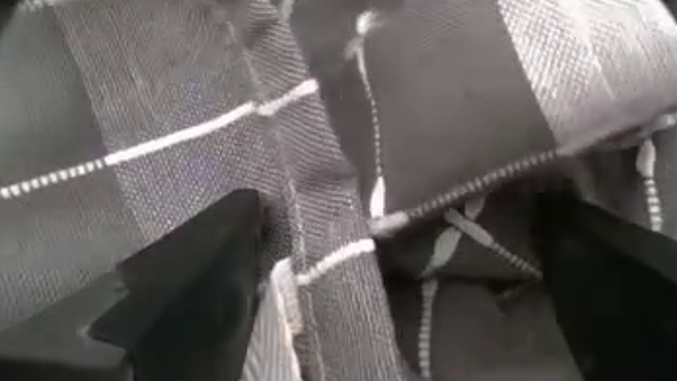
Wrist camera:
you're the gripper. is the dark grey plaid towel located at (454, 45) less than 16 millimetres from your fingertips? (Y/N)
N.
